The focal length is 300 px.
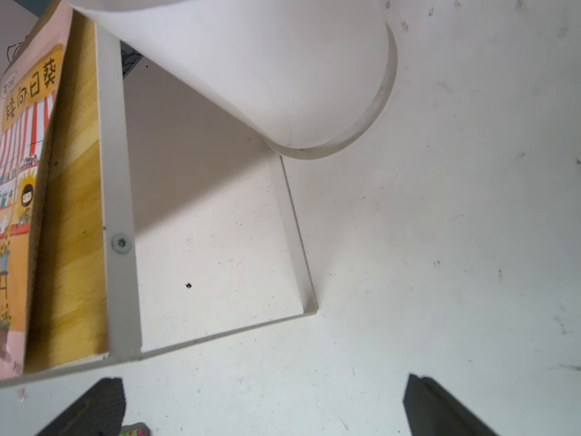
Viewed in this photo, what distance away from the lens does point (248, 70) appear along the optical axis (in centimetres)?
12.9

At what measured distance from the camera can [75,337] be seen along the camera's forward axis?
0.106 metres

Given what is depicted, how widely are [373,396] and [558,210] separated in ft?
0.493

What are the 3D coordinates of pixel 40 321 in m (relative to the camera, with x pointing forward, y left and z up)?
(0.120, 0.109, -0.042)

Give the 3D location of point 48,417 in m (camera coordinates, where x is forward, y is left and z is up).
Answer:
(0.394, 0.348, -0.266)

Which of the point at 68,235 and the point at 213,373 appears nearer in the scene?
the point at 68,235

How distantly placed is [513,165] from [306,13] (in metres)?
0.153

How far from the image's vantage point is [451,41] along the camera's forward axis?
0.721 ft

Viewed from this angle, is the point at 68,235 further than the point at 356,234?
No

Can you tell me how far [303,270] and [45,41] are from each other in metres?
0.216

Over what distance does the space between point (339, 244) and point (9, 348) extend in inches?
7.93

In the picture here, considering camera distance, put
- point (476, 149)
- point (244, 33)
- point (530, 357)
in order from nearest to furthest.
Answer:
1. point (244, 33)
2. point (530, 357)
3. point (476, 149)

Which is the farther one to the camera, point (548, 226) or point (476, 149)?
point (476, 149)

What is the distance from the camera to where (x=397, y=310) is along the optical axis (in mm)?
209

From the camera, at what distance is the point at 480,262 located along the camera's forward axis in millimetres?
193

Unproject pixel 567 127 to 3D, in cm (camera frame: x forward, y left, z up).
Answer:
(18.4, -15.4, 4.7)

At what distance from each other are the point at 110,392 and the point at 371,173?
0.662 feet

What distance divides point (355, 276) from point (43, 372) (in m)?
0.187

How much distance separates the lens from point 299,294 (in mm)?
244

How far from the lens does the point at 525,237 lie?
18.5 centimetres

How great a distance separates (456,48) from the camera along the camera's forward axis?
0.218 meters

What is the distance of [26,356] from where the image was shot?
0.118 m

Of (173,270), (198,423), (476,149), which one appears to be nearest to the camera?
(476,149)
